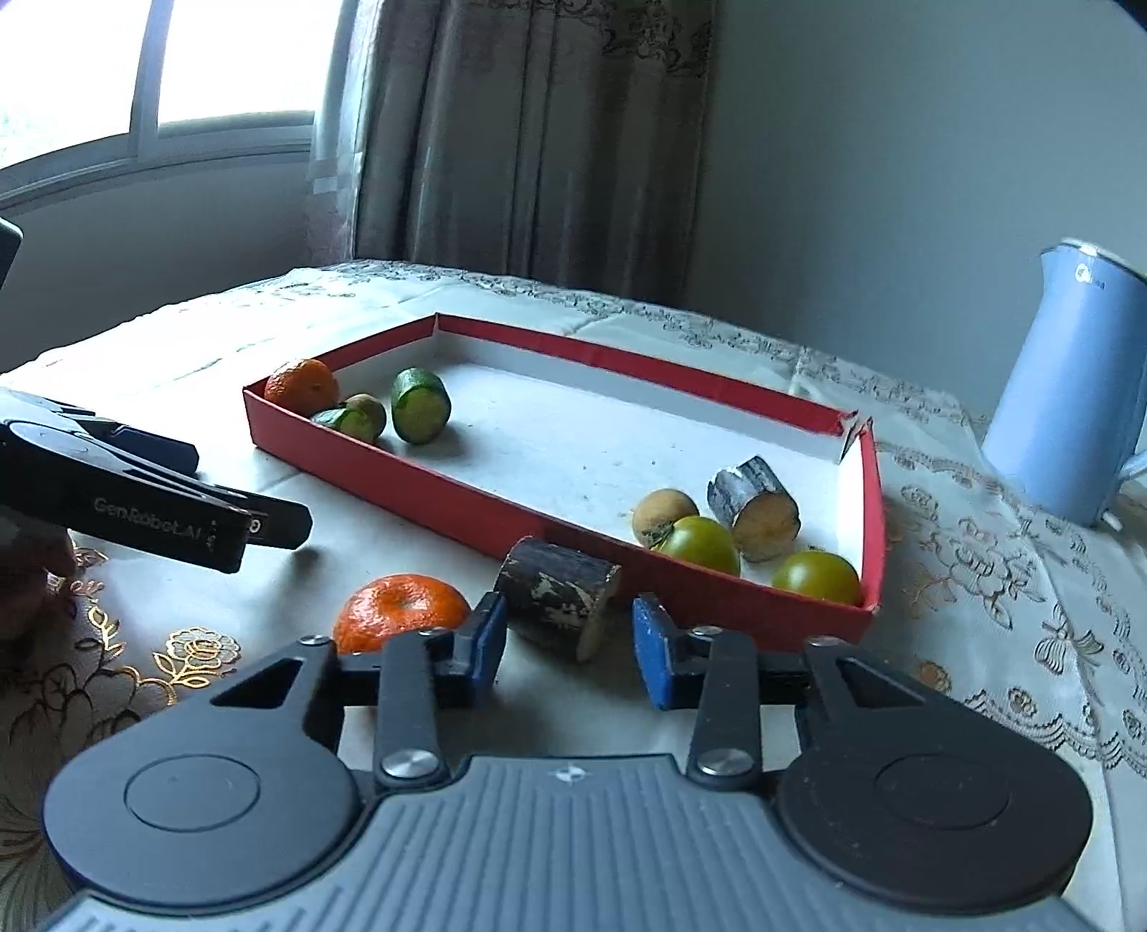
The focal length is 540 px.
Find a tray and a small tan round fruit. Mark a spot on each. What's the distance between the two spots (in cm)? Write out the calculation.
Tray: at (559, 435), depth ≈ 30.8 cm
Small tan round fruit: at (679, 502), depth ≈ 21.6 cm
Gap across the image ≈ 6.1 cm
Depth gap = 30.8 - 21.6 = 9.2 cm
Straight-line distance = √(gap across the image² + depth gap²) = √(6.1² + 9.2²) = 11.0 cm
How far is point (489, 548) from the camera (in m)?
0.21
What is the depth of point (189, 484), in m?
0.14
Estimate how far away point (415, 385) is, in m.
0.27
